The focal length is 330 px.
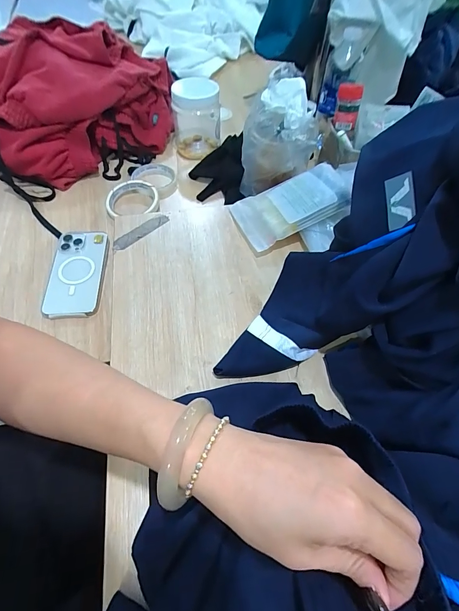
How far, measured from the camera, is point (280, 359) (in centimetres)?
39.0

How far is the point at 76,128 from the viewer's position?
61.3 cm

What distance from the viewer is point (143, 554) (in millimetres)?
264

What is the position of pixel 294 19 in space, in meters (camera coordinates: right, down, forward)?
(0.125, -0.547, 0.638)

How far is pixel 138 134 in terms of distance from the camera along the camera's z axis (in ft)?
2.268

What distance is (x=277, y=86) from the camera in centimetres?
45.7

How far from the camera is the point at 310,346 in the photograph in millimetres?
402

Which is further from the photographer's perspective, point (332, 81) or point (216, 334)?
point (332, 81)

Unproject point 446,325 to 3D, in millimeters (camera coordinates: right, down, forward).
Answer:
(192, 17, 295)

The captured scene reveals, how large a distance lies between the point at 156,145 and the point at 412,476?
711 millimetres

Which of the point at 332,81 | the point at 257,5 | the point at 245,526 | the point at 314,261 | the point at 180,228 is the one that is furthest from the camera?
the point at 257,5

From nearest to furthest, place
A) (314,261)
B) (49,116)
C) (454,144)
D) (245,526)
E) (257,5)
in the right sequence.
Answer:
(245,526)
(454,144)
(314,261)
(49,116)
(257,5)

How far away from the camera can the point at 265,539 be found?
178 mm

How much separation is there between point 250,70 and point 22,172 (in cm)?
71.9

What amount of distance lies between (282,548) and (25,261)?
0.551m

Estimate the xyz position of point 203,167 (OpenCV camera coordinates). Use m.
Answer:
(-0.053, -0.281, 0.680)

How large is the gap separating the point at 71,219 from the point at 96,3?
1.101 meters

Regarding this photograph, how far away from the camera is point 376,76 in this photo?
0.679 metres

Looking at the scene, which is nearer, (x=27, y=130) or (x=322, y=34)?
(x=27, y=130)

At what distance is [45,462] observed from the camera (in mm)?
375

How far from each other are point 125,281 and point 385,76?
66.3cm

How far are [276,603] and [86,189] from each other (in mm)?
659
